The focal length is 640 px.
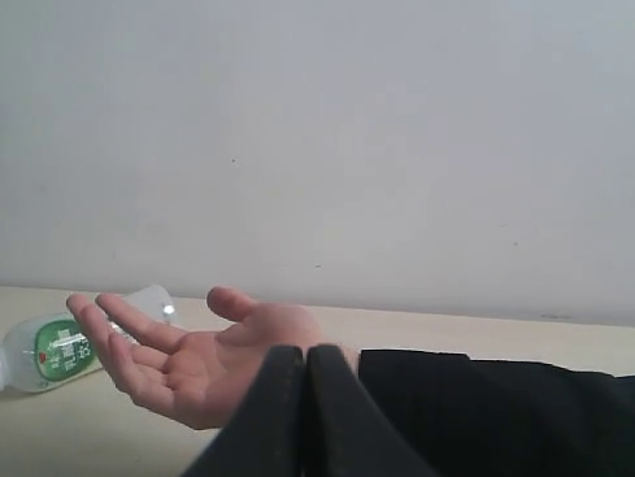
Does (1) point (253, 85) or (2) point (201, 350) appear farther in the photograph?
(1) point (253, 85)

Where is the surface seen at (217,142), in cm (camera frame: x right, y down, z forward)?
(-10.7, -10.3, 68.0)

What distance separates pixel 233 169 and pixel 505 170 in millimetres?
284

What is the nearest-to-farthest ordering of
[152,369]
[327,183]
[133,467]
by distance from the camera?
[152,369] < [133,467] < [327,183]

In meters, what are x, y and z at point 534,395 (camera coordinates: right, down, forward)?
(0.087, 0.063, 0.265)

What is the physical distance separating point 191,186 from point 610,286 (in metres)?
0.46

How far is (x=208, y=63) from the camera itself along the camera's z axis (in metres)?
0.65

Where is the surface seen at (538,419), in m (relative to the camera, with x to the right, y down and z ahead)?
(0.086, 0.071, 0.258)

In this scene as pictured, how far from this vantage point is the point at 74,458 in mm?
485

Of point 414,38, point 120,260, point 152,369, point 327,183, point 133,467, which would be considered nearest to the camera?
point 152,369

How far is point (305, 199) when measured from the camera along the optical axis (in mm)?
692

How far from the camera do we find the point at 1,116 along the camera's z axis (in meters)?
0.70

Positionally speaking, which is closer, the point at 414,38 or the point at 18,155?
the point at 414,38

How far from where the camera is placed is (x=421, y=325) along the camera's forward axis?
2.231ft

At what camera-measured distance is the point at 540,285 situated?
0.70m

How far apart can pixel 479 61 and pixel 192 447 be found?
43.0 cm

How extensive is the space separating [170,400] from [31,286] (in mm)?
529

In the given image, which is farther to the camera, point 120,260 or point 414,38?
point 120,260

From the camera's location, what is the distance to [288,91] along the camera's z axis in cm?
64.8

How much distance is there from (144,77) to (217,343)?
0.40 m

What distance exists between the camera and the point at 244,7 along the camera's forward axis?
62.2 centimetres

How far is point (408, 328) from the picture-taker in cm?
67.4

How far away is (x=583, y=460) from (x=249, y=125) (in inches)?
19.68
